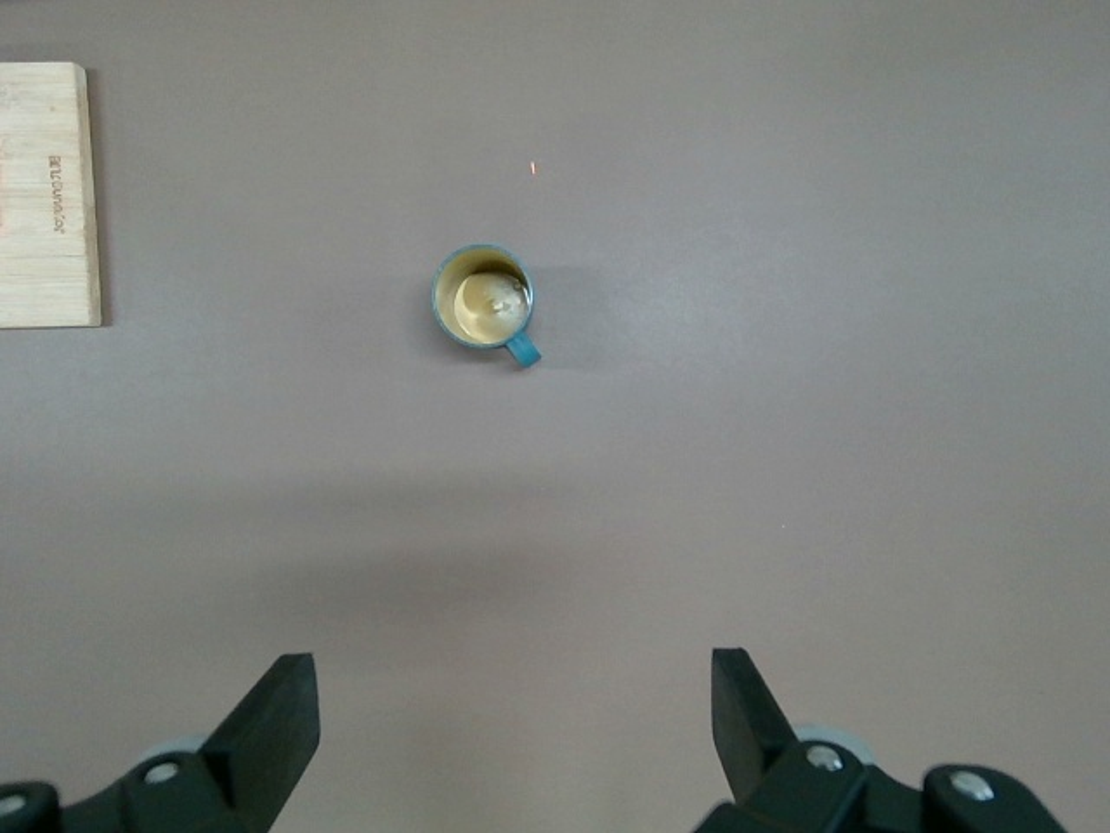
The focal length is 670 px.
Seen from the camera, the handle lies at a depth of 61.0 centimeters.
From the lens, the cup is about 62.6 centimeters away.
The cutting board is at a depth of 61.4 centimeters.
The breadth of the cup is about 9.1 centimeters.
